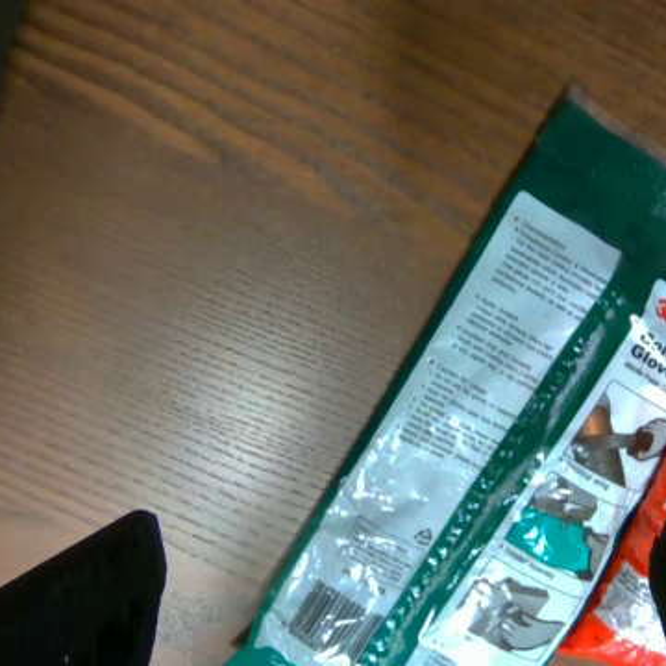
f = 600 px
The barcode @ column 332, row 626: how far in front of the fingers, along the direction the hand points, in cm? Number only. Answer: 12.0
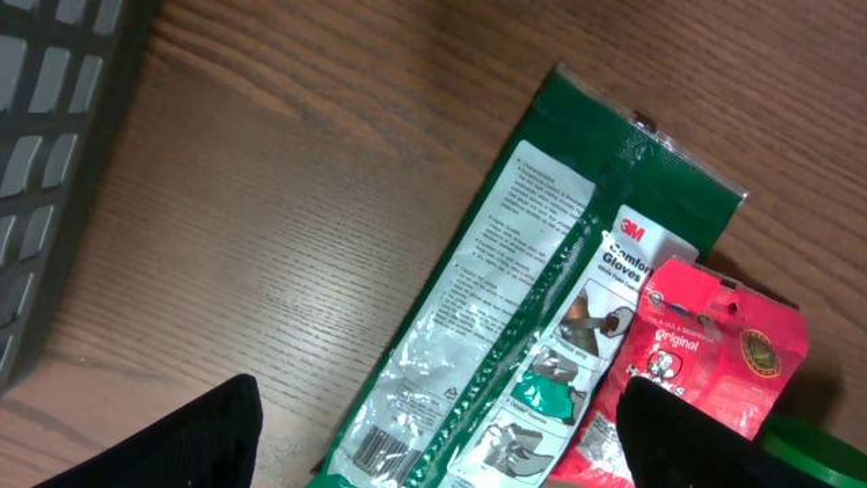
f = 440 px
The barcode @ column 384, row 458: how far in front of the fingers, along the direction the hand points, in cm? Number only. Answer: 12.0
